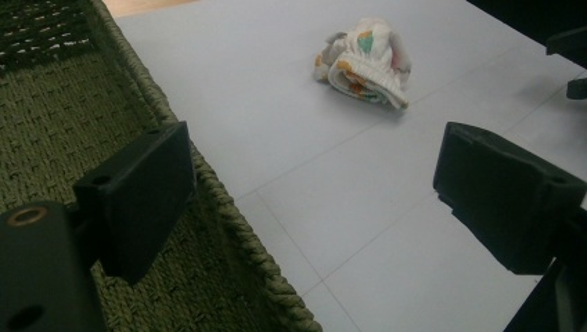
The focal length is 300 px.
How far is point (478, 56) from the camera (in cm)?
44.2
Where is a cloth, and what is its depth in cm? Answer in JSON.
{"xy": [363, 64], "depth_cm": 30.3}
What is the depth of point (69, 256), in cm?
5.1
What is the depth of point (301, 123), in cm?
31.0
